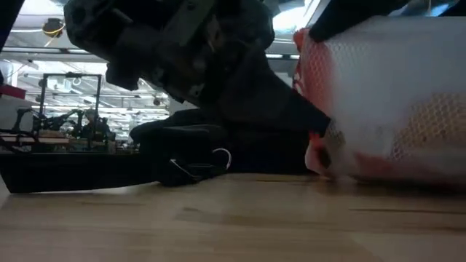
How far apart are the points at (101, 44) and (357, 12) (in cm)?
23.5
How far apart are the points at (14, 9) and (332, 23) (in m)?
0.460
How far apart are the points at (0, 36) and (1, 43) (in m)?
0.010
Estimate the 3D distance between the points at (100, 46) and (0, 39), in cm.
25.8
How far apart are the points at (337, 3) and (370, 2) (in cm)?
2.1
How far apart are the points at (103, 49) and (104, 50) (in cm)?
0.2
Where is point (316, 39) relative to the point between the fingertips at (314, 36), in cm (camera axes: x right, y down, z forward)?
0.0, 0.4, -0.3
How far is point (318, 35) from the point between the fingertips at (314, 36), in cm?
0.5
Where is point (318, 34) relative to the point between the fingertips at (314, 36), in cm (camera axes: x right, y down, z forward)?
0.1, 0.0, -0.5
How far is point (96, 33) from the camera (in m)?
0.241
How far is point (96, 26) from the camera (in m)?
0.239
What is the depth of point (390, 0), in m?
0.154
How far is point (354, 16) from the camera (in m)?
0.166
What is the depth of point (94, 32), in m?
0.241
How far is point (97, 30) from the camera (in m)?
0.240
